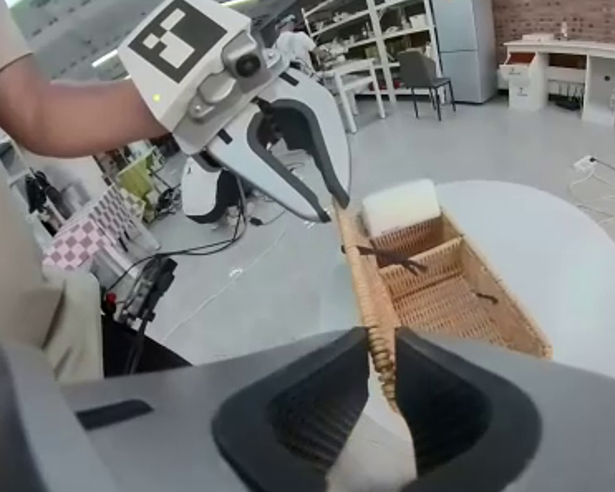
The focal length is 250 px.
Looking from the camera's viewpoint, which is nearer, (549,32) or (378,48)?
(549,32)

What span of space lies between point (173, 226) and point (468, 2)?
14.199ft

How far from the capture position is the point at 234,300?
1.69 meters

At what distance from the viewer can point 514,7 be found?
4.495 ft

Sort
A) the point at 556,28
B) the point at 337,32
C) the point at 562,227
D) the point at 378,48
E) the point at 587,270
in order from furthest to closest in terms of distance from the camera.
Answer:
the point at 337,32 > the point at 378,48 > the point at 556,28 > the point at 562,227 > the point at 587,270

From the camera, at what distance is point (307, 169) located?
255.6 centimetres

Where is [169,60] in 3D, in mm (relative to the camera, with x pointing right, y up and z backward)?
(-108, 126, -148)

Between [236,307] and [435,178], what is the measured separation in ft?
5.46

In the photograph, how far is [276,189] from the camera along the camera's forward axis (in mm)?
179

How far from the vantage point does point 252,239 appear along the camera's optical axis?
2.10 metres

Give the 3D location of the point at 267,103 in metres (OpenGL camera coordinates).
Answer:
(-0.036, 0.109, -0.179)

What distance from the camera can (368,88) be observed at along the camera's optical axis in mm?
3726

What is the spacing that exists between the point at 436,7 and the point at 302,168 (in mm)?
2527

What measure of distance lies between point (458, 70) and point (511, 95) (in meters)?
0.76

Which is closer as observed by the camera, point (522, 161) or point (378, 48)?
point (522, 161)

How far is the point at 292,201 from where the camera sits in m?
0.18

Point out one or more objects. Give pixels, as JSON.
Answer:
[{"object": "lid", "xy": [368, 303]}, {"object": "box", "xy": [451, 285]}]

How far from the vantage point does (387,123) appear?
2799 mm
